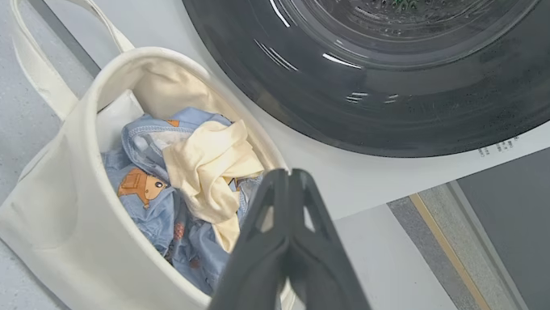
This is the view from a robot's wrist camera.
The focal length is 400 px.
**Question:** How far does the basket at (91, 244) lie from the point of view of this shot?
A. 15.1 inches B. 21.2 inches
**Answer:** A. 15.1 inches

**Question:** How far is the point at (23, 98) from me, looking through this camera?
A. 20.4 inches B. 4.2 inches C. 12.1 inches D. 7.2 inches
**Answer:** A. 20.4 inches

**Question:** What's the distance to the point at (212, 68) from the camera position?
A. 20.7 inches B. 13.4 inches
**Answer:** A. 20.7 inches

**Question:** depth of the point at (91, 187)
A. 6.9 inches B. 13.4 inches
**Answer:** B. 13.4 inches

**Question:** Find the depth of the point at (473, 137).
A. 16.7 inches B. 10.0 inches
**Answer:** A. 16.7 inches

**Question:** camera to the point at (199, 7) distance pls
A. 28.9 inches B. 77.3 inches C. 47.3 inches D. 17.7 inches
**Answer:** D. 17.7 inches

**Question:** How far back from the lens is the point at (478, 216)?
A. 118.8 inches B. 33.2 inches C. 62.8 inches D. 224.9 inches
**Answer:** C. 62.8 inches

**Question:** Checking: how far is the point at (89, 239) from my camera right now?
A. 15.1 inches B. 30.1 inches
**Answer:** A. 15.1 inches

